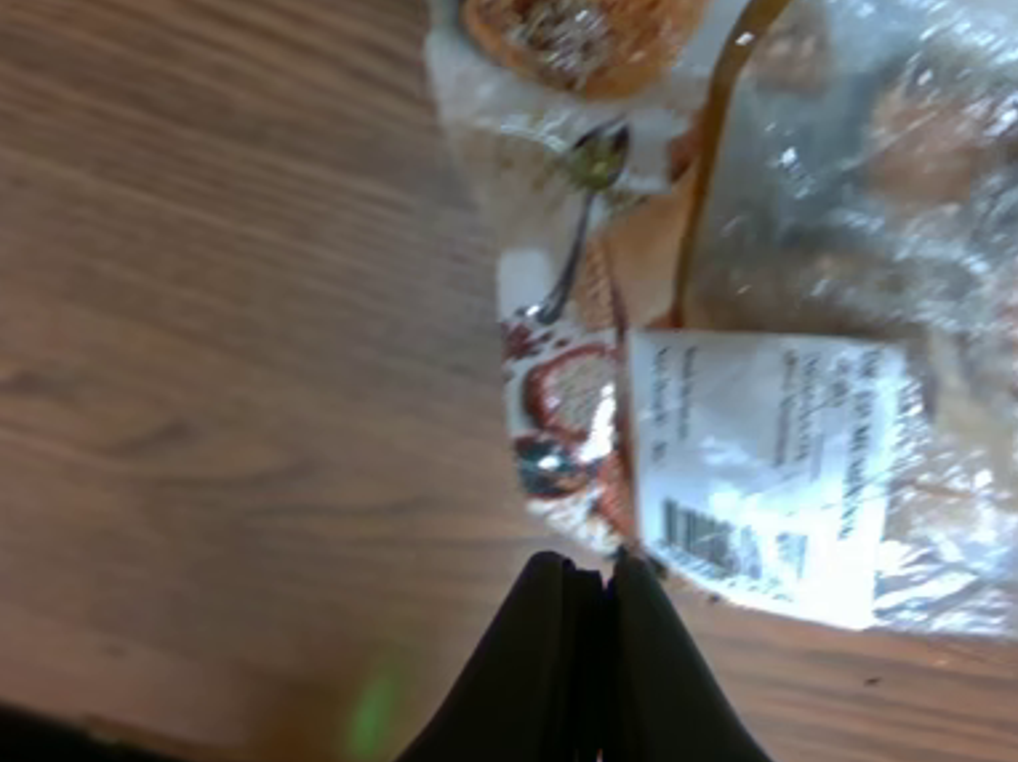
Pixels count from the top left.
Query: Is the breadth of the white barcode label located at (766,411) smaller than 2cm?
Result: nope
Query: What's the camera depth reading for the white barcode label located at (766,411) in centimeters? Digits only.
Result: 11.9
